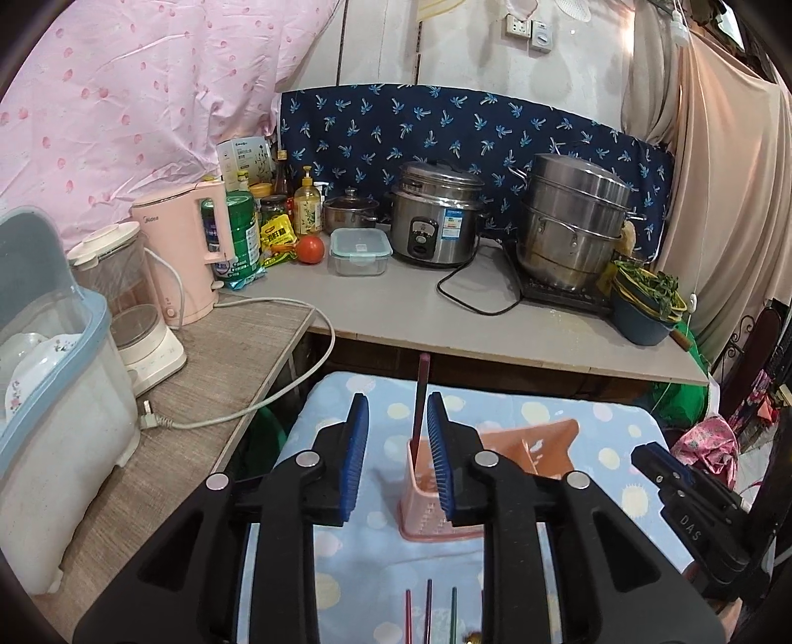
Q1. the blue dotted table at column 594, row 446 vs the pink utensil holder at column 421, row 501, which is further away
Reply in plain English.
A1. Seen from the camera, of the blue dotted table at column 594, row 446 and the pink utensil holder at column 421, row 501 the further one is the blue dotted table.

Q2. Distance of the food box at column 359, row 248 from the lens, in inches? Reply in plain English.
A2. The distance from the camera to the food box at column 359, row 248 is 28.1 inches.

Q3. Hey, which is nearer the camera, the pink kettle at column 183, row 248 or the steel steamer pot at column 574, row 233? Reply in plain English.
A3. Of the pink kettle at column 183, row 248 and the steel steamer pot at column 574, row 233, the shallower in depth is the pink kettle.

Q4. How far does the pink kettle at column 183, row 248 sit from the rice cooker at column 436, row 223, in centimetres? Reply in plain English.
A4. The distance separating the rice cooker at column 436, row 223 and the pink kettle at column 183, row 248 is roughly 56.5 centimetres.

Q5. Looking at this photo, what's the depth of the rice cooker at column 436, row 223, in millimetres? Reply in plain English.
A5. The range from the camera to the rice cooker at column 436, row 223 is 722 millimetres.

